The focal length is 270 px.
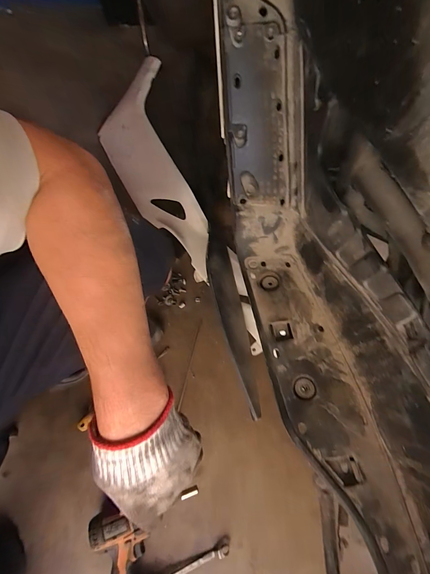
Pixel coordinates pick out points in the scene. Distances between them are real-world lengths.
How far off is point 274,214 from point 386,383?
0.267 m

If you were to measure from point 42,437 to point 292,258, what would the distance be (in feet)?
2.149

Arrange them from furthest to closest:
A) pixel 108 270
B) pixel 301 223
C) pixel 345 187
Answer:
pixel 301 223
pixel 345 187
pixel 108 270

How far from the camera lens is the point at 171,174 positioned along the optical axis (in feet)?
2.498

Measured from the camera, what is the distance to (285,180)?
41.0cm

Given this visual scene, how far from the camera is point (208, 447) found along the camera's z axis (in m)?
0.639

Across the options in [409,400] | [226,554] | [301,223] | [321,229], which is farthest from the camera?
[226,554]

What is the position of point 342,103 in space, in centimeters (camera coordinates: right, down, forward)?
(13.4, -19.2, 28.8)

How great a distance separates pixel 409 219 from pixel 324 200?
4.15 inches

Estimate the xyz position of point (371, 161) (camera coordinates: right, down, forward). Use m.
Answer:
(0.165, -0.132, 0.289)

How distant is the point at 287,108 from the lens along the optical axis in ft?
1.226

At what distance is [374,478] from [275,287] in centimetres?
25.7

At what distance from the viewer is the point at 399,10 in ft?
0.672

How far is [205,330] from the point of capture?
2.279 ft

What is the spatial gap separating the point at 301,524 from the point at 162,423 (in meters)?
0.565

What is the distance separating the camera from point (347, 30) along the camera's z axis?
24.9 centimetres

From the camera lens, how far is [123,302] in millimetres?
230

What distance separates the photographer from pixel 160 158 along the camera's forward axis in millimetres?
768

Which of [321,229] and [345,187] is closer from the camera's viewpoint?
[345,187]

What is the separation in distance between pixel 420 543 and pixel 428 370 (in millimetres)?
180

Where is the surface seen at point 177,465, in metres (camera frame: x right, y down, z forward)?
(-0.032, 0.156, 0.240)

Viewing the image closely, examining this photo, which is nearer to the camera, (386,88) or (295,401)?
(386,88)

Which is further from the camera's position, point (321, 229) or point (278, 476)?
point (278, 476)
